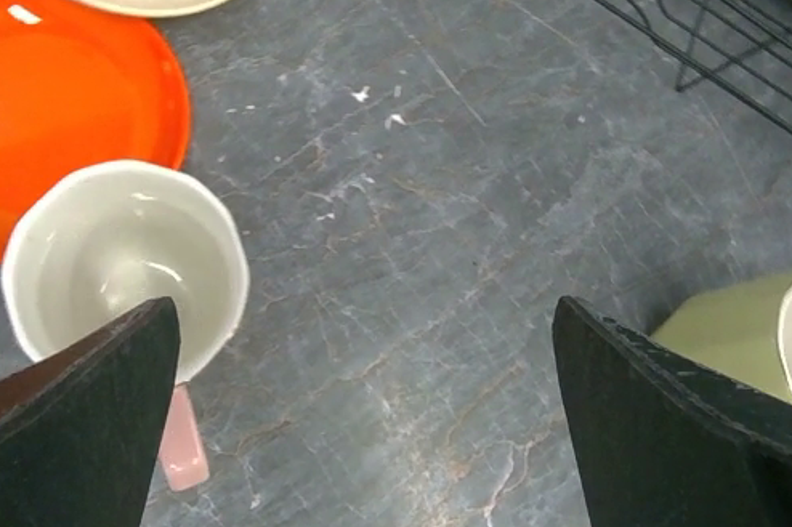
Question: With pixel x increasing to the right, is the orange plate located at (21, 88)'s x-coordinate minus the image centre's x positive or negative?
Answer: negative

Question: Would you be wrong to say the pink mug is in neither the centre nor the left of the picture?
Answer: yes

